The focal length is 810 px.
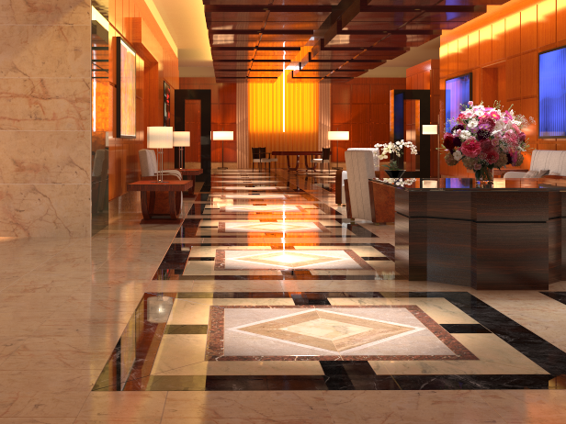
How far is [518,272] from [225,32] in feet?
37.8

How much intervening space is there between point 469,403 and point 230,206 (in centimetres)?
1015

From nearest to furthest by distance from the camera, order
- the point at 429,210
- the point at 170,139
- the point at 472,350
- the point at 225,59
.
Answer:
1. the point at 472,350
2. the point at 429,210
3. the point at 170,139
4. the point at 225,59

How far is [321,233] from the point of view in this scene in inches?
378

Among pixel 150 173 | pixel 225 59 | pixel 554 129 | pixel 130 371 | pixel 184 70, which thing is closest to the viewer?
pixel 130 371

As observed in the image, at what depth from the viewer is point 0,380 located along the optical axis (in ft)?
12.0

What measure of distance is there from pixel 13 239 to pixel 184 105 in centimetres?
1315

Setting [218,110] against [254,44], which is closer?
[254,44]

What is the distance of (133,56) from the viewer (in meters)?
13.0

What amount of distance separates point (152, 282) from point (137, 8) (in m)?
8.92

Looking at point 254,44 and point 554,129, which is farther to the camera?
point 254,44

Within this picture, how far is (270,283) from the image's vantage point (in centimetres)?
623

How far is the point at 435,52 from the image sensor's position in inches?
1111

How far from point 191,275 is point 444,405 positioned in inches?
134

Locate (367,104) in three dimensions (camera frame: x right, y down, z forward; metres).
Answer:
(3.46, -4.46, 33.56)

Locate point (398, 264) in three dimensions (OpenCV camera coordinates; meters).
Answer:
(0.93, 0.42, 6.75)

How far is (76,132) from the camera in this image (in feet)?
29.5

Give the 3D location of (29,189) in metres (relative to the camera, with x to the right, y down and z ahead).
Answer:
(-2.84, -0.25, 9.01)

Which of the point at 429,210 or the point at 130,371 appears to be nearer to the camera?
the point at 130,371

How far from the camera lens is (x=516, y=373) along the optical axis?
12.7 feet

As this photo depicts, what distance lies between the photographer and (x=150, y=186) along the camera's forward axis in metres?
10.2

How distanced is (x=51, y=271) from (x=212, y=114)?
1057 inches

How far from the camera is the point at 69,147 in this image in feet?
29.5
